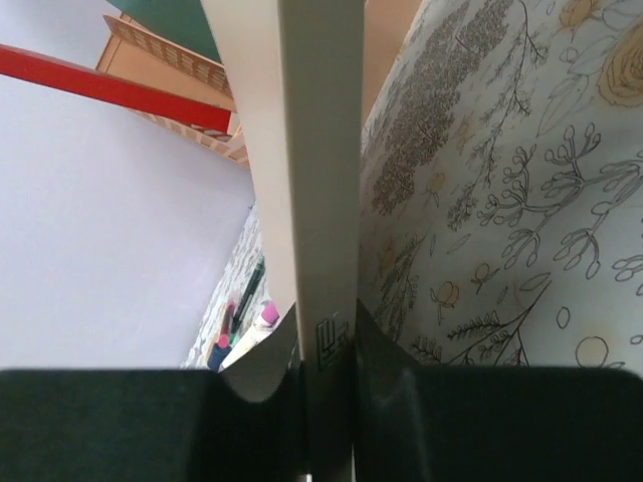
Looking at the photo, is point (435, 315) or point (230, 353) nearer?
point (435, 315)

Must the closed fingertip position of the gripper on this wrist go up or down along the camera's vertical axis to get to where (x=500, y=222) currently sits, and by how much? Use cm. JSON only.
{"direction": "up", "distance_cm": 2.7}

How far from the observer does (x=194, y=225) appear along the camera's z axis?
2.361 ft

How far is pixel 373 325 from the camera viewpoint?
0.111 metres

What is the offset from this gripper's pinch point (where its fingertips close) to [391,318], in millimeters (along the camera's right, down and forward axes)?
(29, 16, 54)

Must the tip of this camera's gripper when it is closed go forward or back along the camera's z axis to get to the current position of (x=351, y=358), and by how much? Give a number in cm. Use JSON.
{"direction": "back", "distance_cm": 4.7}

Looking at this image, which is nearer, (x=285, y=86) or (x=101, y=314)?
(x=285, y=86)

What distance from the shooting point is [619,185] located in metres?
0.122

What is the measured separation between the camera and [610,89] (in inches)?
5.50

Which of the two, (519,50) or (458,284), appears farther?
(519,50)

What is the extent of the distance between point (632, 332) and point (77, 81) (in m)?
0.435

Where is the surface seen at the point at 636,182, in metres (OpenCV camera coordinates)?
(0.089, -0.017, 0.117)

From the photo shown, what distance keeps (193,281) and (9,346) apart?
0.915ft

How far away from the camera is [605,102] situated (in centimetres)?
13.9

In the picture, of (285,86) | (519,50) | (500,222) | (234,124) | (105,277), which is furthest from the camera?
(105,277)

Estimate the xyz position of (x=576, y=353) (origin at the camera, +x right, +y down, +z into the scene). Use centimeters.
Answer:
(6.9, 3.1, 11.3)

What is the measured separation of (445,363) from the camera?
0.162 m

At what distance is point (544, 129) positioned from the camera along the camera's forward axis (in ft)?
0.530

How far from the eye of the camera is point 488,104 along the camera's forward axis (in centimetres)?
20.4

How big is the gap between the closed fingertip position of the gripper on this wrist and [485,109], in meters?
0.125

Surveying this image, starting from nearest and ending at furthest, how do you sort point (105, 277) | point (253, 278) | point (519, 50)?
point (519, 50) → point (253, 278) → point (105, 277)

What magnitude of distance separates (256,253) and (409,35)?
304mm

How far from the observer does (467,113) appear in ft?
0.716

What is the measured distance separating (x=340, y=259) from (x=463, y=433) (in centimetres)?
6.1

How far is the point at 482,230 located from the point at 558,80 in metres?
0.065

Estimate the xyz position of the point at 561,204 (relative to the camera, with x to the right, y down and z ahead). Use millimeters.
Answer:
(79, -12, 139)

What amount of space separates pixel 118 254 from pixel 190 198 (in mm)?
142
